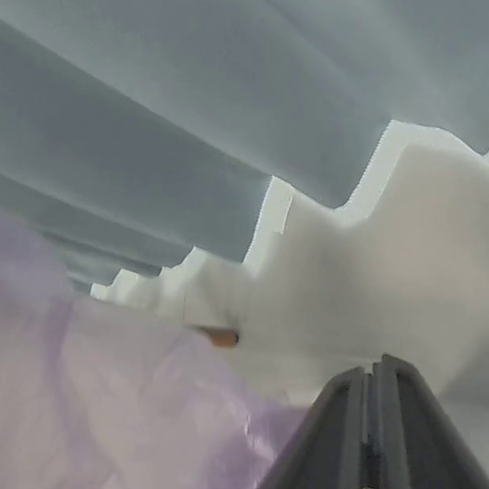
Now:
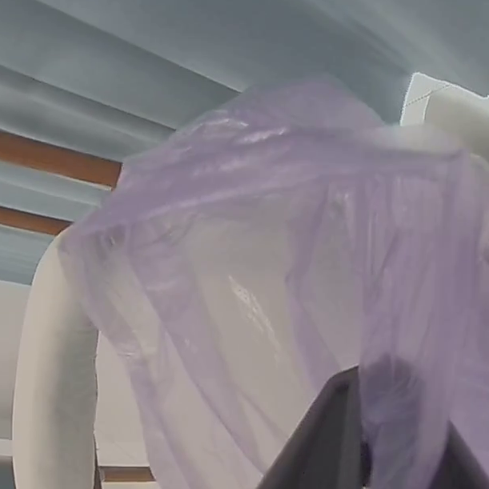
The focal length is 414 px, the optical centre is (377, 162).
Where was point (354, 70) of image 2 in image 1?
[202, 176]
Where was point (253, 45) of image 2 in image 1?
[86, 156]
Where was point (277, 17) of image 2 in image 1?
[112, 126]
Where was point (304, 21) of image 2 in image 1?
[143, 128]
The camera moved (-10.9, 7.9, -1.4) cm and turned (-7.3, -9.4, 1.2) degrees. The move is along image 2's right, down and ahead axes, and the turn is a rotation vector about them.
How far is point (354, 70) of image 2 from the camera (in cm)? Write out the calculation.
Match in image 1: (202, 176)
Lens distortion: too large to triangulate
Depth by eye ≈ 55.9 cm
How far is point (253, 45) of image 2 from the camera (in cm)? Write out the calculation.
Match in image 1: (86, 156)
Lens distortion: too large to triangulate
Depth by eye ≈ 45.5 cm
